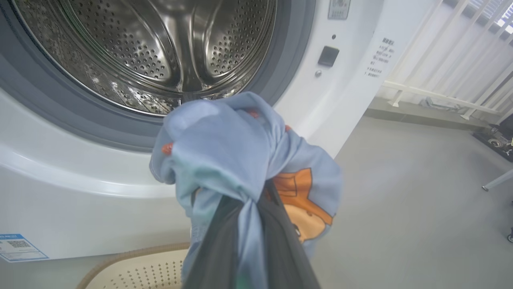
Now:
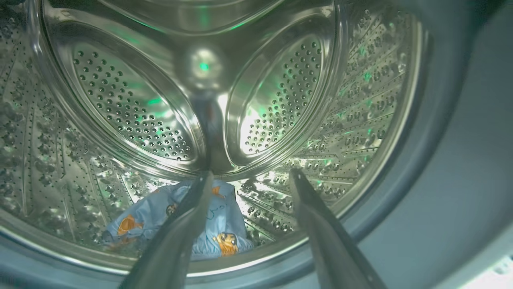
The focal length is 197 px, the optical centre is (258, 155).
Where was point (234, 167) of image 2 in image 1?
[203, 85]
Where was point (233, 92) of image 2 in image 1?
[195, 13]
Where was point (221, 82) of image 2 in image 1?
[186, 4]
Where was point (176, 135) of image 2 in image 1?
[152, 53]
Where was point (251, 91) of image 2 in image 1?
[211, 12]
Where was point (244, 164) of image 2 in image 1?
[211, 83]
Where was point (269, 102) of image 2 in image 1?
[227, 26]
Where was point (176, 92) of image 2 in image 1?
[152, 14]
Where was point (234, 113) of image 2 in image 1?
[198, 32]
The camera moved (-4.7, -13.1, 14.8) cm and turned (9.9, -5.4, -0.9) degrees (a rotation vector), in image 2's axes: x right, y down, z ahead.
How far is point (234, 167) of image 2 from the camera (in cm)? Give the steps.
Match in image 1: (203, 85)
Lens distortion: small
With the camera's turn undone = (203, 85) rotated by (-9.9, 5.4, 0.9) degrees = (225, 122)
Disparity in y = 122 - 167 = -45 px
Pixels from centre = 122 - 155 = -33 px
Depth = (focal length · move down - pixels from centre · move ahead) / disparity = (197 · (-13.1) - (-33) · 14.8) / (-45) = (-2580.7 - (-488.4)) / (-45) = -2092.3 / (-45) = 46.5 cm
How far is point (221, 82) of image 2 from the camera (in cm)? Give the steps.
Match in image 1: (186, 4)
Lens distortion: too large to triangulate
Depth by eye ≈ 34.6 cm
